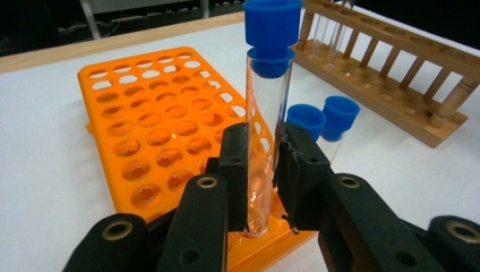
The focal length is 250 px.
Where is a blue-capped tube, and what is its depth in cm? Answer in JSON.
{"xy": [272, 15], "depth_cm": 5.7}
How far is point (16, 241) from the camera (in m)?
0.171
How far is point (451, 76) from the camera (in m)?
0.378
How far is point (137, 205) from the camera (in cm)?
14.4
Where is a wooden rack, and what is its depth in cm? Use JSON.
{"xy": [427, 118], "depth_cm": 27.6}
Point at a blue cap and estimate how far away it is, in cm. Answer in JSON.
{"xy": [341, 108], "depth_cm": 11.7}
